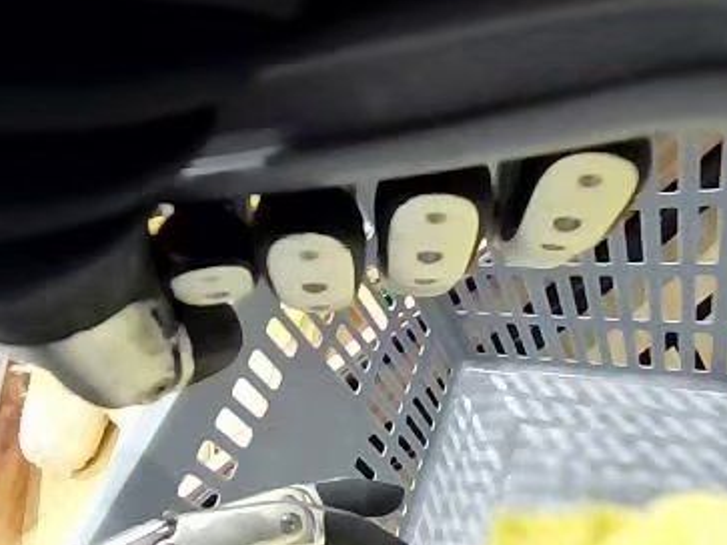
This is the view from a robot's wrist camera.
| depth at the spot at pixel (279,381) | 0.27m |
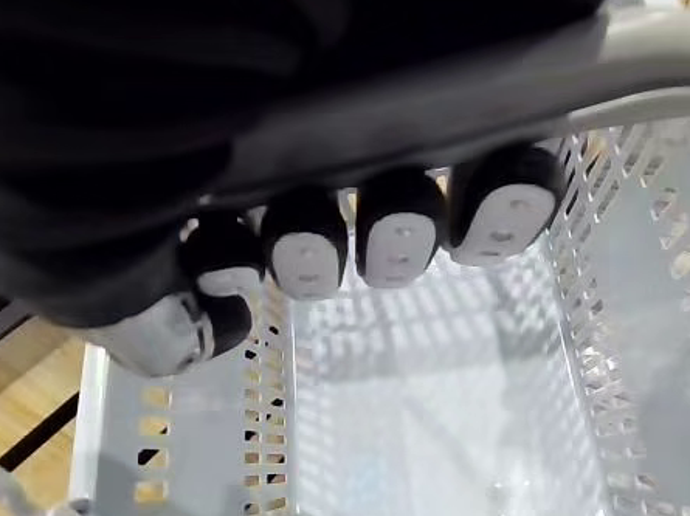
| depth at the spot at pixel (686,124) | 0.16m |
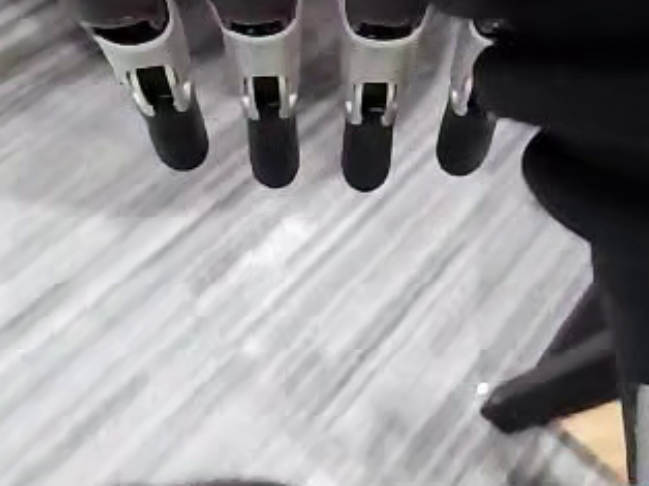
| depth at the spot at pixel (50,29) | 0.64m |
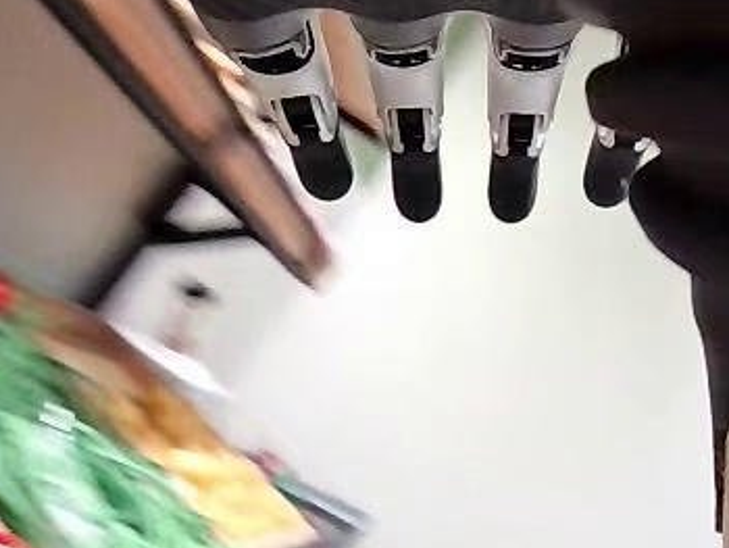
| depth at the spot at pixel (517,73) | 0.17m |
